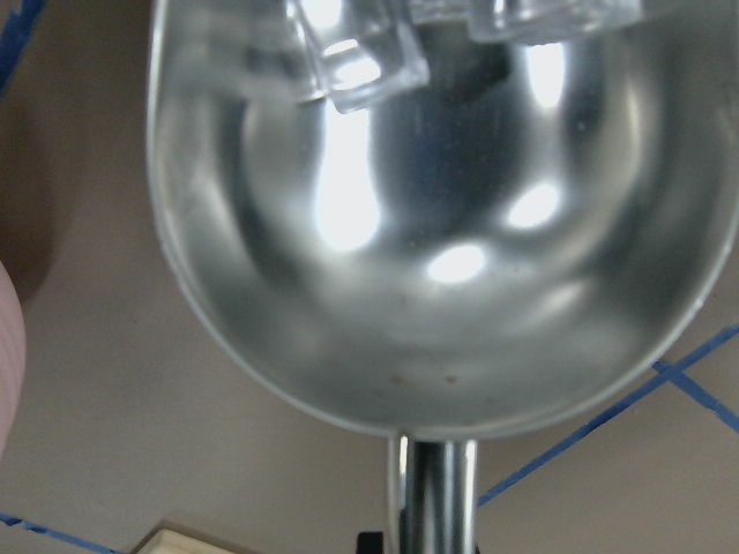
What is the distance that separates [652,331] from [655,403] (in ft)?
0.920

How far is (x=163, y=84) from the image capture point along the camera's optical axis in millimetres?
125

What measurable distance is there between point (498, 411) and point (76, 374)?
0.293 metres

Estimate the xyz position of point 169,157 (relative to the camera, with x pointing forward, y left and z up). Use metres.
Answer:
(0.126, 0.048, 0.028)

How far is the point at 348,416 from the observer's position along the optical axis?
11.5 centimetres

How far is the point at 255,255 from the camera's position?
0.414 feet

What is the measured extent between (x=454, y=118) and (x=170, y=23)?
6.9 centimetres

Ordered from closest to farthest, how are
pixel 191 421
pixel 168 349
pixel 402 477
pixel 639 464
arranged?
pixel 402 477, pixel 168 349, pixel 191 421, pixel 639 464

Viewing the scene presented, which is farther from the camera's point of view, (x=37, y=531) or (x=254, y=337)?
(x=37, y=531)

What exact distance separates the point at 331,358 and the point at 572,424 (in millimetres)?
301

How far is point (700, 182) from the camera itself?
0.124 meters

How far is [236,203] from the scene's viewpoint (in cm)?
12.7

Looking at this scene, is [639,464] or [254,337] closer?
[254,337]

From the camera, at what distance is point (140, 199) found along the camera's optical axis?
0.260 meters

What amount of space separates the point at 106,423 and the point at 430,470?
0.995 feet

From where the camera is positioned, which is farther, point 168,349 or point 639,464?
point 639,464

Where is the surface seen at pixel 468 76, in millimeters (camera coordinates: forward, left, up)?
(126, -23, 47)

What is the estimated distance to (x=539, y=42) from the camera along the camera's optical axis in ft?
0.414

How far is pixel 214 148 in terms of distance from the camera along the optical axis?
0.418 feet

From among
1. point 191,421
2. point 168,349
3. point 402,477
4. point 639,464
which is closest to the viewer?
point 402,477

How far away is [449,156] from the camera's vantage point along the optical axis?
12.7cm

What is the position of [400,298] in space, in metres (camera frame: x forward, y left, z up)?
(0.124, -0.007, -0.005)

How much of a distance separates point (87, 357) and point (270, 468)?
0.146 m
